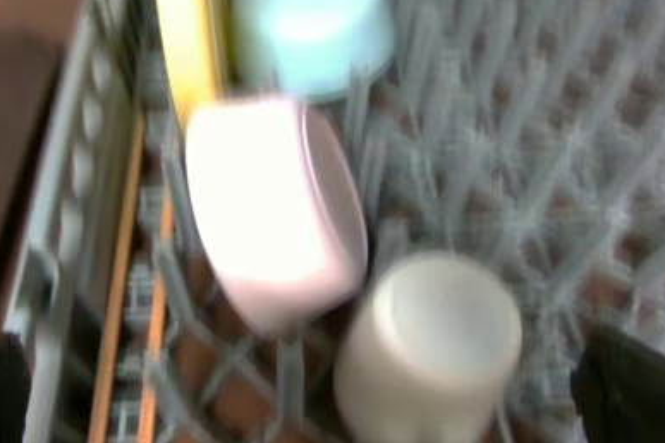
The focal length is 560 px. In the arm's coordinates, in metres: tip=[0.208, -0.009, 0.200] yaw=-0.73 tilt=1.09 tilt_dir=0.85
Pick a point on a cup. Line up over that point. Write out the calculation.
Cup: pixel (432, 358)
Spot straight below the gripper: below the image
Offset right in the image ≈ 0.049 m
Offset up in the image ≈ 0.041 m
Image right, in the arm's axes = (cos(yaw), sin(yaw)) = (cos(-0.73), sin(-0.73)) = (0.745, -0.667)
Image up, in the arm's axes = (-sin(yaw), cos(yaw)) = (0.667, 0.745)
Move = offset right × image right + offset up × image up = 0.049 × (0.745, -0.667) + 0.041 × (0.667, 0.745) = (0.064, -0.002) m
New position = tip + move = (0.208, -0.009) + (0.064, -0.002) = (0.272, -0.011) m
Length of the move = √(0.064² + (-0.002)²) = 0.064 m
Lined up already (within 0.02 m)? 0.064 ≥ 0.02, so no
